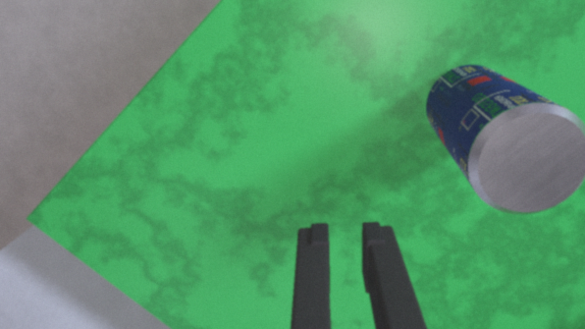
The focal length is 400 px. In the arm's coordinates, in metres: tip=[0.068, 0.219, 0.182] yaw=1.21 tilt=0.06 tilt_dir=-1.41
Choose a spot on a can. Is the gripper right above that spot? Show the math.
Can: pixel (508, 139)
Spot straight below the gripper: (342, 116)
Error right in the image ≈ 0.087 m
Error up in the image ≈ 0.025 m, ignoring height (the point only appears below the landing spot because of the viewpoint)
Image right, in the arm's axes = (cos(yaw), sin(yaw)) = (cos(1.21), sin(1.21)) = (0.353, 0.936)
Image up, in the arm's axes = (-sin(yaw), cos(yaw)) = (-0.936, 0.353)
Move = error right * image right + error up * image up = 0.087 * (0.353, 0.936) + 0.025 * (-0.936, 0.353) = (0.007, 0.090) m
New position = tip + move = (0.068, 0.219) + (0.007, 0.090) = (0.075, 0.309) m
Distance to move = sqrt(0.007^2 + 0.090^2) = 0.090 m
Lined up (within 0.02 m)? 0.090 >= 0.02, so no
